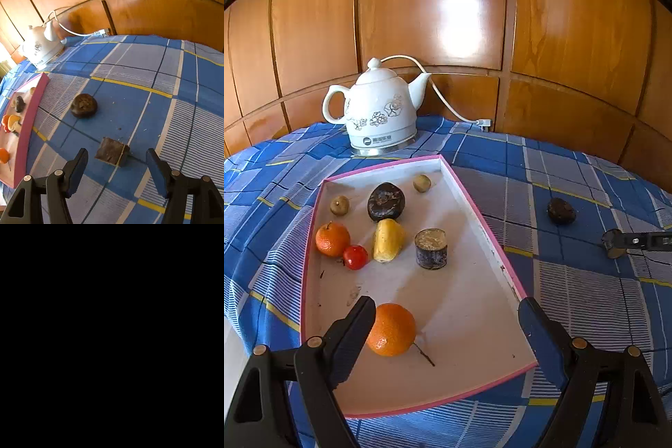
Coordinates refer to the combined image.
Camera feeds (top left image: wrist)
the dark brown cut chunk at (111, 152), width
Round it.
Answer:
3 cm
